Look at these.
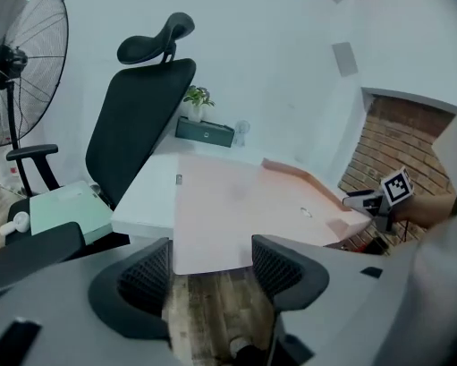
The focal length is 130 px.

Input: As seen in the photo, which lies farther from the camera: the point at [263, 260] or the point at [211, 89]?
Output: The point at [211, 89].
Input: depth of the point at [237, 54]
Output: 19.2 in.
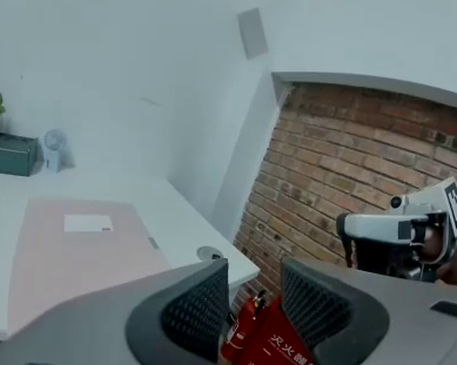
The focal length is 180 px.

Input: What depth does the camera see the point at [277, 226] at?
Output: 31.5 in.
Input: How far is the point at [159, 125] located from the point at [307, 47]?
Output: 28.2 in.
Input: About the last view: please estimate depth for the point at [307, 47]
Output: 23.6 in.
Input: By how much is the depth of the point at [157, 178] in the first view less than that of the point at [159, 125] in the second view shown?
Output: 19.1 in.
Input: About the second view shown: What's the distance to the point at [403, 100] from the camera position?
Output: 17.2 in.
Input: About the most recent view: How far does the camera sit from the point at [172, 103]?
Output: 27.0 in.
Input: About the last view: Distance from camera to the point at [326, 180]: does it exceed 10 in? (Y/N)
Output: Y.
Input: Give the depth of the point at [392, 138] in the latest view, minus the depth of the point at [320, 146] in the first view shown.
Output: -15.0 in.
